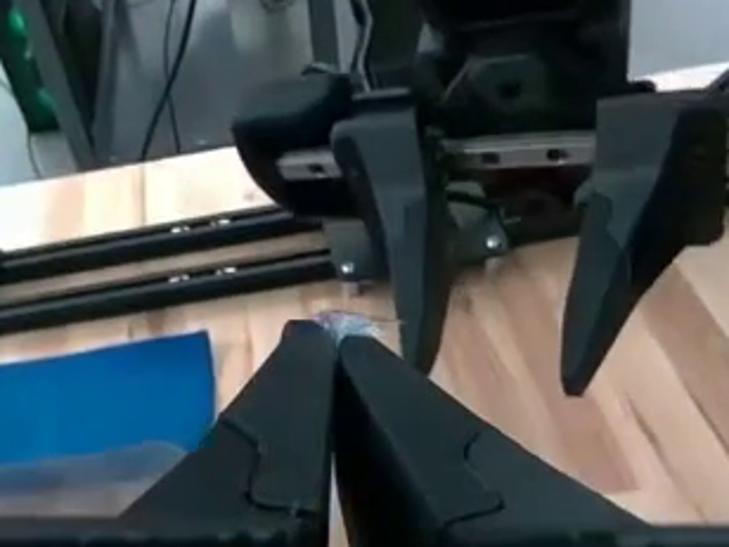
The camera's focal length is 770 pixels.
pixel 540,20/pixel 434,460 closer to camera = pixel 434,460
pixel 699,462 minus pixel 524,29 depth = 23.7 centimeters
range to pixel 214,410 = 50.9 centimeters
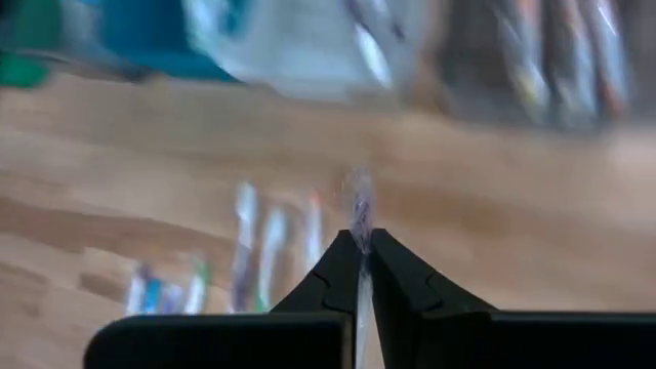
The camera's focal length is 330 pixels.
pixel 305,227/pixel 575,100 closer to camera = pixel 575,100
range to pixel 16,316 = 36.0 centimeters
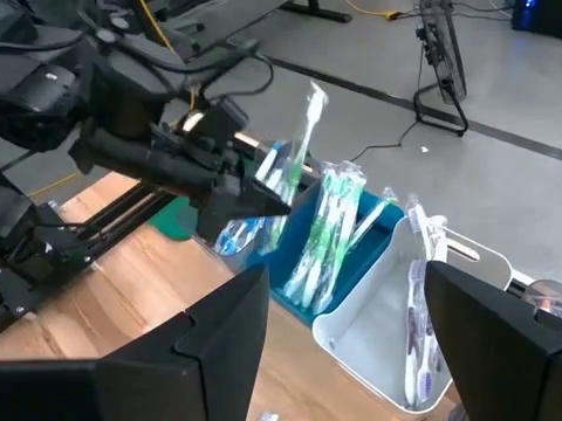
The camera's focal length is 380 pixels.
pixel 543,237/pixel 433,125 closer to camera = pixel 543,237
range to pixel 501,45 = 232.1 centimeters
